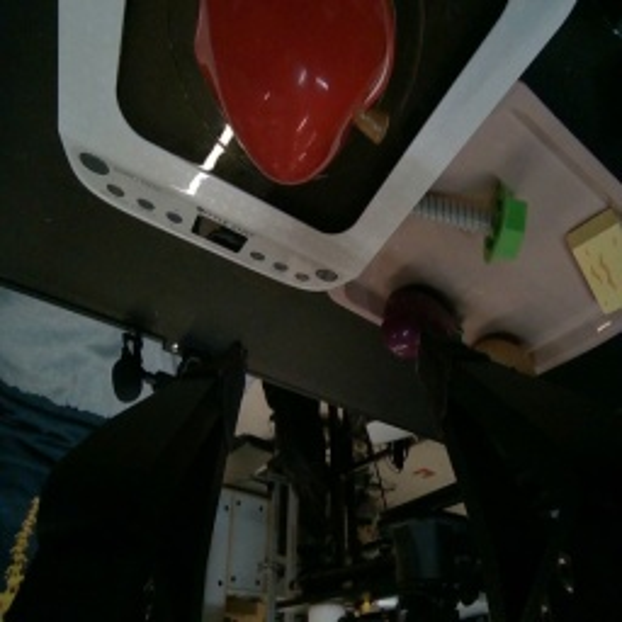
Say the depth of the surface at [509, 355]. In cm, please. No need to be exact.
Its depth is about 26 cm.

